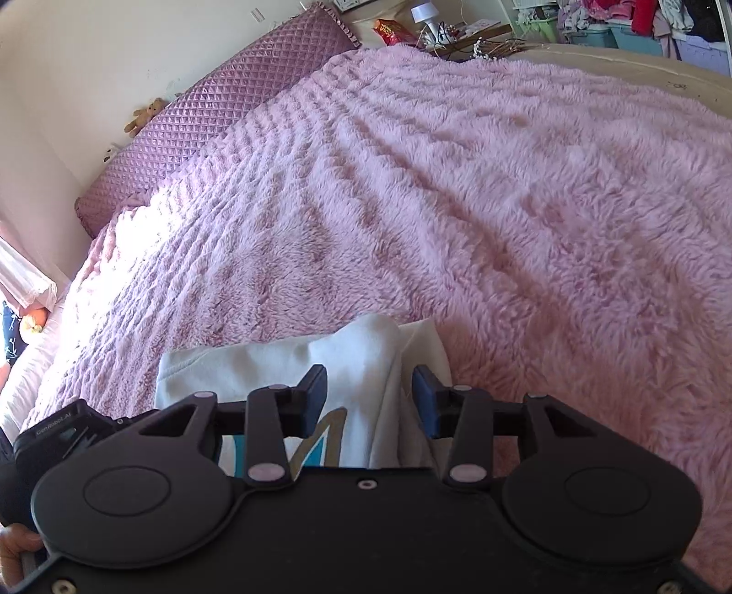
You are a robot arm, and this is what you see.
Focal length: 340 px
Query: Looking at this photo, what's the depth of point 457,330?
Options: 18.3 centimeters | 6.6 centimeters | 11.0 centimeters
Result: 18.3 centimeters
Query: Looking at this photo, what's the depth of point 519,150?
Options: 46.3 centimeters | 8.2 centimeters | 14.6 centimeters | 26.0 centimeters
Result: 26.0 centimeters
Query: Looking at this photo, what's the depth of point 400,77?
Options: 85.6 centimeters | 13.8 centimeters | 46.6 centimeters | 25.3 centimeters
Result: 85.6 centimeters
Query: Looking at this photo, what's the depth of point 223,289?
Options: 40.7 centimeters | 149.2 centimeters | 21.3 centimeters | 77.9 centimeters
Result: 40.7 centimeters
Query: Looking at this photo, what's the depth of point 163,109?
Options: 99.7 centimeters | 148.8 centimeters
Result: 148.8 centimeters
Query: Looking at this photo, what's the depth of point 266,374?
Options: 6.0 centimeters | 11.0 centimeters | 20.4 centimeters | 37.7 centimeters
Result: 20.4 centimeters
